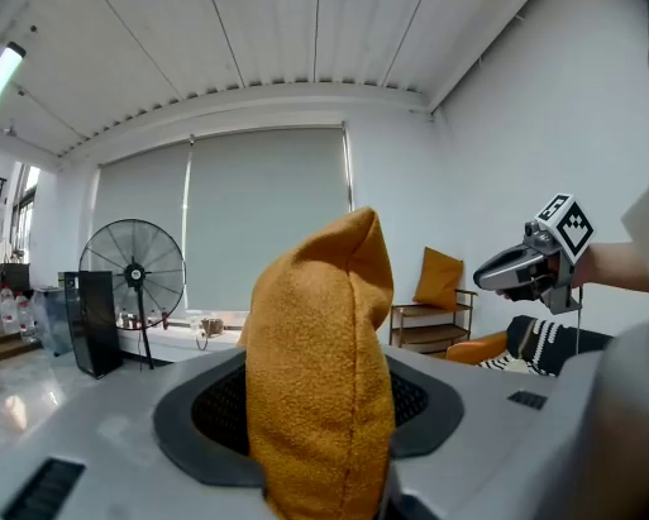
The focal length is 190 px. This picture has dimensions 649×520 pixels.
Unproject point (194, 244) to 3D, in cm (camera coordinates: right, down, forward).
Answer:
(-128.6, -14.6, 163.8)

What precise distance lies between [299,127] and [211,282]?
1826 millimetres

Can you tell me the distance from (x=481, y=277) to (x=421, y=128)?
7.121ft

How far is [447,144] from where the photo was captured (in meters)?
1.622

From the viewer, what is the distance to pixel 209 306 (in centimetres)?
165.6

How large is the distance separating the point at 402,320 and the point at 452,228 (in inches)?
41.95

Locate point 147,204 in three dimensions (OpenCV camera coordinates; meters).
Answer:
(-1.958, -0.617, 1.566)

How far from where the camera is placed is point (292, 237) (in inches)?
68.37

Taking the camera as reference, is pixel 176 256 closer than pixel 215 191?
Yes

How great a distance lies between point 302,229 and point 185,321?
1.564 metres

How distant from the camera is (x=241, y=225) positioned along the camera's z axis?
1686mm

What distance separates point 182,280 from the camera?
1.189 m

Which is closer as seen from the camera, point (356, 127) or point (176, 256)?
point (176, 256)

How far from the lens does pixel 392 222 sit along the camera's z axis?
164.9 centimetres

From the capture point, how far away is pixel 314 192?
1.755 metres

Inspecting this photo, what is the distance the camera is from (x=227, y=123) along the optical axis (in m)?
1.511

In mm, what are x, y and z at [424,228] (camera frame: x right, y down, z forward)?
(932, -288, 1679)

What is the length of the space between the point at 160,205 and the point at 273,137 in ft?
4.729

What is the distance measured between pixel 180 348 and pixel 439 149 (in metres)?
3.284

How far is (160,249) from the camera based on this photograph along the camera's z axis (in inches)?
42.31

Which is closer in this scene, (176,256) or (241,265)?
(176,256)
